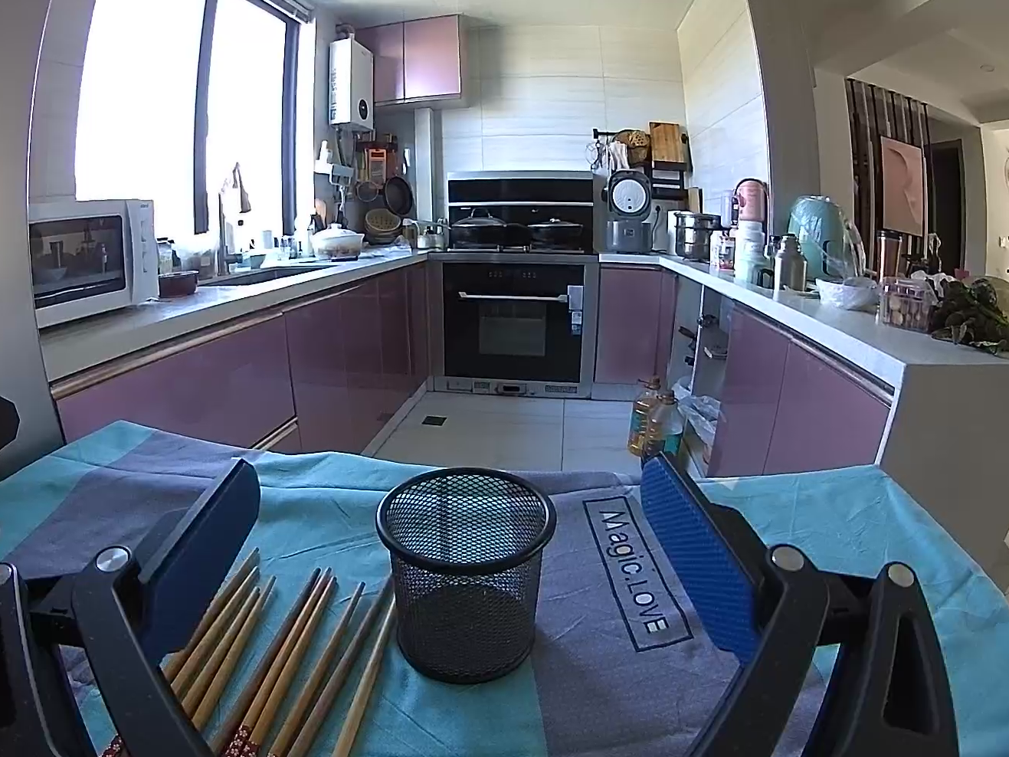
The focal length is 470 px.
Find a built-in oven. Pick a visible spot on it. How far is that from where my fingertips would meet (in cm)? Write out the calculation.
Where the fingertips would meet: pixel (451, 463), depth ≈ 12.9 cm
Built-in oven: pixel (519, 317), depth ≈ 250.5 cm
Ahead = object depth - fingertip depth = 250.5 - 12.9 = 237.6 cm
Right of the fingertips ≈ 38.1 cm
Down from the fingertips ≈ -12.1 cm
Straight-line distance = √(ahead² + right² + down²) = √(237.6² + 38.1² + (-12.1)²) = 240.9 cm
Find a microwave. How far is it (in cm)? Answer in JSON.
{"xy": [93, 252], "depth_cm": 77.7}
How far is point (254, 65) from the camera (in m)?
1.959
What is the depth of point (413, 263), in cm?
227.6
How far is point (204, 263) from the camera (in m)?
1.510
